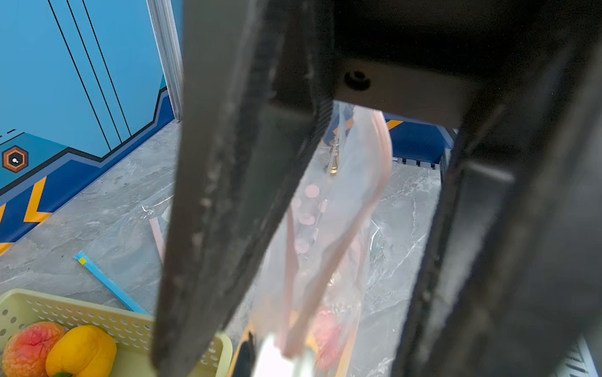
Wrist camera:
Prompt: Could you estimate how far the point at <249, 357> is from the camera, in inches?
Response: Roughly 3.2in from the viewpoint.

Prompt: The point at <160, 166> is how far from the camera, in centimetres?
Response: It's roughly 64.6cm from the lens.

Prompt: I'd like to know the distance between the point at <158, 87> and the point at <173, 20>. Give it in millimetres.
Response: Straight line: 170mm.

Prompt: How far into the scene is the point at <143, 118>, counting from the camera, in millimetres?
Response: The depth is 747mm.

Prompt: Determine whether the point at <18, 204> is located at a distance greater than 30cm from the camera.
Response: yes

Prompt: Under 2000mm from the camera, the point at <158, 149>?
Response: yes

